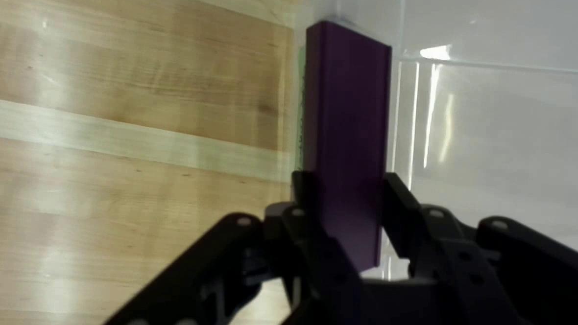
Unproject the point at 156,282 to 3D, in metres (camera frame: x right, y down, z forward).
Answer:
(-0.034, 0.030, 0.090)

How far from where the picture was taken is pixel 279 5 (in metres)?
0.300

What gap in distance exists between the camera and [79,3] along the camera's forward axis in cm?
25.8

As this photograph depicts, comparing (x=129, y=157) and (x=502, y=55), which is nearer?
(x=129, y=157)

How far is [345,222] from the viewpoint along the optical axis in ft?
0.521

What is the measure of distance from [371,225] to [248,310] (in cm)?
21.7

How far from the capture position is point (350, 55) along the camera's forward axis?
15.3 cm

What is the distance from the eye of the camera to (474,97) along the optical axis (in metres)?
0.375

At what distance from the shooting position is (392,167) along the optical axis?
355 mm

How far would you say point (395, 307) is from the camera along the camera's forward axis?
8.7 centimetres

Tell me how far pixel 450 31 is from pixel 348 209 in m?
0.279

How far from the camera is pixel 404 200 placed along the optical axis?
0.144 m

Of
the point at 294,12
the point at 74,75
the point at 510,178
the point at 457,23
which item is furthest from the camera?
the point at 510,178

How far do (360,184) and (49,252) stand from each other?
258 mm

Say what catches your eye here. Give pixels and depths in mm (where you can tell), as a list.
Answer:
- wooden table [115, 192]: 286 mm
- clear plastic bin [497, 143]

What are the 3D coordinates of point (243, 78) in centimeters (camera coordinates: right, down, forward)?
(-3.9, -7.1, 30.1)

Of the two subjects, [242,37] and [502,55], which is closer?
[242,37]

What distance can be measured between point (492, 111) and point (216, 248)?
0.376 meters
